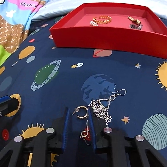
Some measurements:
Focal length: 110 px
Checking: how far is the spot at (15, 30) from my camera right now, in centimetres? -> roughly 35.7 centimetres
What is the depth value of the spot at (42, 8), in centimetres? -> roughly 44.8 centimetres
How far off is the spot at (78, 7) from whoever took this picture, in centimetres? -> roughly 28.4 centimetres
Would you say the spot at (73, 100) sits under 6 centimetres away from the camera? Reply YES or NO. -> NO
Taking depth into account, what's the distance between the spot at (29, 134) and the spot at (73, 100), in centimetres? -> roughly 8.2 centimetres
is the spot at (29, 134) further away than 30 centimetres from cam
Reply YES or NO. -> NO
